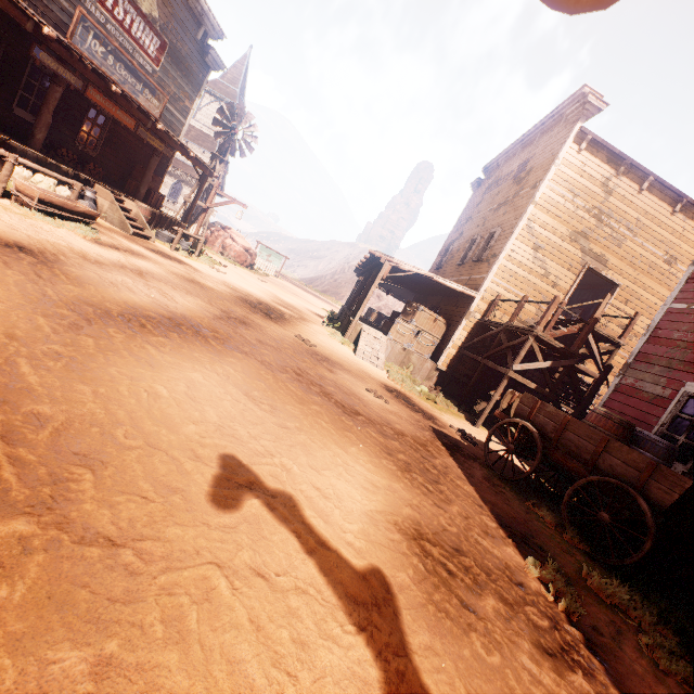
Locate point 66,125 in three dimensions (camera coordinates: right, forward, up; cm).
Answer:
(-924, 1144, 731)

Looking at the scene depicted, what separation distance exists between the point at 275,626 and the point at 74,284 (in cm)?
497

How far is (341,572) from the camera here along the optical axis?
2.28 metres

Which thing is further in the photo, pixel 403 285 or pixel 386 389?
pixel 403 285

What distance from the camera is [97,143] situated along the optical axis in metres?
12.7

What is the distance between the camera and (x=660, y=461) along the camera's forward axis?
18.0ft

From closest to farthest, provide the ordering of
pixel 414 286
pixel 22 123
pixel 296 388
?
pixel 296 388, pixel 22 123, pixel 414 286

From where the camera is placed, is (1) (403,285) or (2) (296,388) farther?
(1) (403,285)

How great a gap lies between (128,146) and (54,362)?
49.6ft

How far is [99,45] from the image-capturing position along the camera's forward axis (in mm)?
9328

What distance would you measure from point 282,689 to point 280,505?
1164 mm

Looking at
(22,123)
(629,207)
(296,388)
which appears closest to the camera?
(296,388)

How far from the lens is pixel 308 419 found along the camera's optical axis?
4449 mm

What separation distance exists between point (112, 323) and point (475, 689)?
15.3 feet

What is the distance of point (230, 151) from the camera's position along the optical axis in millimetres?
20484

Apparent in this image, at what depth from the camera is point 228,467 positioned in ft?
8.81

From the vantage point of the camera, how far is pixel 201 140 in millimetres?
35844

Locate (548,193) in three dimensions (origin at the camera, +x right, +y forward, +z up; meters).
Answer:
(7.67, 13.23, 5.85)

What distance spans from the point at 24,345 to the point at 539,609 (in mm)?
4929

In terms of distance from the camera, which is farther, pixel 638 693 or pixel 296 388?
pixel 296 388

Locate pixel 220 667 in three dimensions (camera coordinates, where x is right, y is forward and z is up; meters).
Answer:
(-0.52, 1.43, -1.32)

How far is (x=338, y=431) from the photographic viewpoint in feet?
15.0

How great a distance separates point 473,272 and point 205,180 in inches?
510
